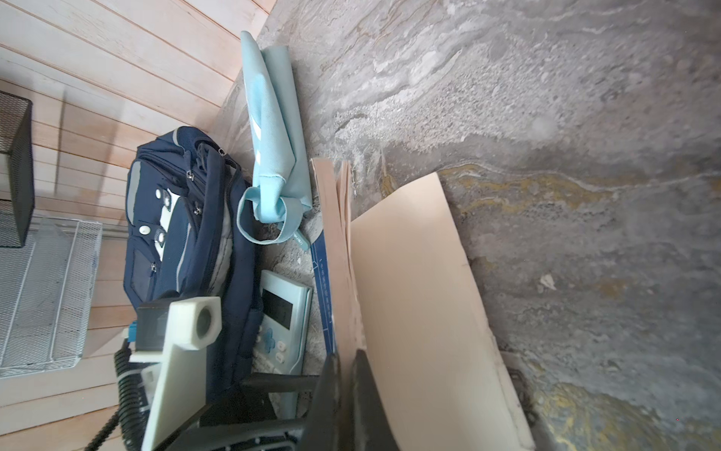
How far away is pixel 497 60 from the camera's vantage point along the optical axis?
0.499 feet

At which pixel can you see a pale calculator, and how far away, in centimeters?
[284,312], 23.7 centimeters

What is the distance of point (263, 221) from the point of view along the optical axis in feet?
0.743

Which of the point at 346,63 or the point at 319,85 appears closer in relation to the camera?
the point at 346,63

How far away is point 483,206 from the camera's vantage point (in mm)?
148

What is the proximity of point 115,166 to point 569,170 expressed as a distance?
0.843 meters

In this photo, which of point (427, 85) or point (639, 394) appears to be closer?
point (639, 394)

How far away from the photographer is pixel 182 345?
165 mm

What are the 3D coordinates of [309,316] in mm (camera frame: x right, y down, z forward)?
(-48, 78, 233)

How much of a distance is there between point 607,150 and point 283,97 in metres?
0.253

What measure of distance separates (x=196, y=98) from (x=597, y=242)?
2.107 ft

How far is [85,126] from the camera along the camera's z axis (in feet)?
1.591

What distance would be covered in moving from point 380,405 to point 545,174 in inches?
5.00

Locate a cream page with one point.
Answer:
(422, 292)

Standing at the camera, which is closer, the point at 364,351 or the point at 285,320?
the point at 364,351

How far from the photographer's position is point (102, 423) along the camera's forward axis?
593 millimetres

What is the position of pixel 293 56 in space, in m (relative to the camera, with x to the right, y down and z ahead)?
(-0.086, -0.201, 0.314)

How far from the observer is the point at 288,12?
34.0cm

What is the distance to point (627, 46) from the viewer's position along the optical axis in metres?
0.118
